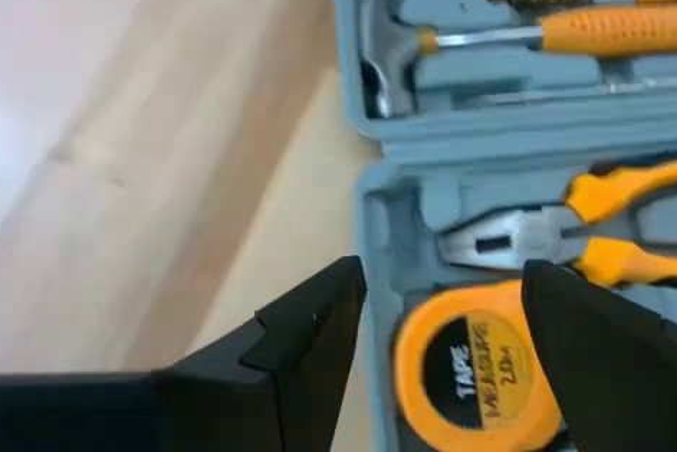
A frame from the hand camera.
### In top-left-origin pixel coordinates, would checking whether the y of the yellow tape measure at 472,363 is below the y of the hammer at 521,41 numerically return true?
no

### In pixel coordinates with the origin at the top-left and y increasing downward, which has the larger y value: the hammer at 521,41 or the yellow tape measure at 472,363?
the yellow tape measure

